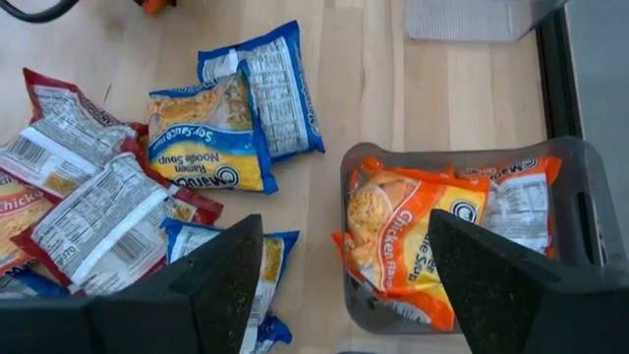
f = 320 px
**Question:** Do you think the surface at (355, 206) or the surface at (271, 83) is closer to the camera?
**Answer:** The surface at (355, 206)

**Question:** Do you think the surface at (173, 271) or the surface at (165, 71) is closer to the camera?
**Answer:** The surface at (173, 271)

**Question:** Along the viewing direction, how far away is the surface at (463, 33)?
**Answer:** 35.7 centimeters

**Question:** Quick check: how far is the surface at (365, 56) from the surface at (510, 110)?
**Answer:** 16.7 centimeters

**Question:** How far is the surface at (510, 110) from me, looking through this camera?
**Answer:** 33.7 centimeters

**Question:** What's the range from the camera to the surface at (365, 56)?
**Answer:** 36.0 centimeters

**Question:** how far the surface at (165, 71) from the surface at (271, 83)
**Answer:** 14.3 centimeters

